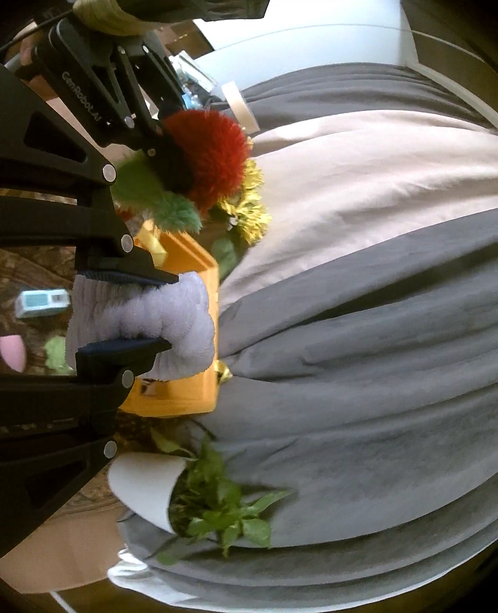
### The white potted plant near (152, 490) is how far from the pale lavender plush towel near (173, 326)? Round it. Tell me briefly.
Roughly 29 centimeters.

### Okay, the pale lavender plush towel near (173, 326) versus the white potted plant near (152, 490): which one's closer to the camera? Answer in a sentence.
Pretty sure it's the pale lavender plush towel.

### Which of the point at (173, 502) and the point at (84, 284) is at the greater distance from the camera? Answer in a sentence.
It would be the point at (173, 502).

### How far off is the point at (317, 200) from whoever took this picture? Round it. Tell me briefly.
Somewhere near 47 centimeters.

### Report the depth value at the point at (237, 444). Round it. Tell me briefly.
43 centimeters.

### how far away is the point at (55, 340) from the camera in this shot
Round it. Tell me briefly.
About 26 centimeters from the camera.

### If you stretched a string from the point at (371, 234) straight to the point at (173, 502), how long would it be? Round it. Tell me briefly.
63 centimeters or so.

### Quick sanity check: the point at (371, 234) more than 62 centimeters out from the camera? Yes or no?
no

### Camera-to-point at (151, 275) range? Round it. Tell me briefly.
About 9 centimeters from the camera.

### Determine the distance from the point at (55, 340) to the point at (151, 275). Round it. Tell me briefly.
Close to 28 centimeters.

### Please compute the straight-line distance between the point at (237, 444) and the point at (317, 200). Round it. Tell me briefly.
Looks like 56 centimeters.

